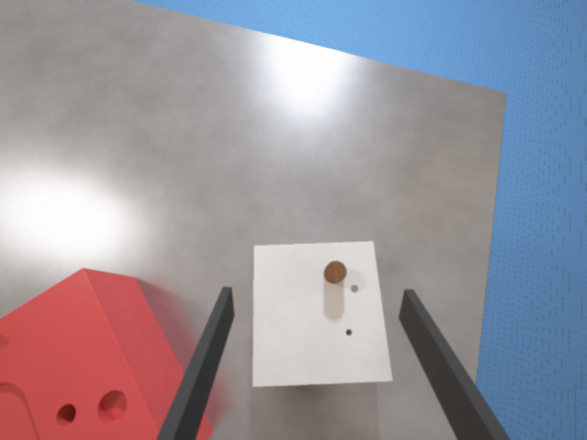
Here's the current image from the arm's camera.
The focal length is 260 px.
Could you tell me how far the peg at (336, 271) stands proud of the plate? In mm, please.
15
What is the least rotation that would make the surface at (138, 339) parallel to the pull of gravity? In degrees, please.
0
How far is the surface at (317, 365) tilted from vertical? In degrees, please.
90
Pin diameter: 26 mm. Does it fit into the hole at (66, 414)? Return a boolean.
false
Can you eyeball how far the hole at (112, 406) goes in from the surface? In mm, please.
6
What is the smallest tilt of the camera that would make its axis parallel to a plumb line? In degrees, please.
18
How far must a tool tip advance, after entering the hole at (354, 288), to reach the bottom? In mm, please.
4
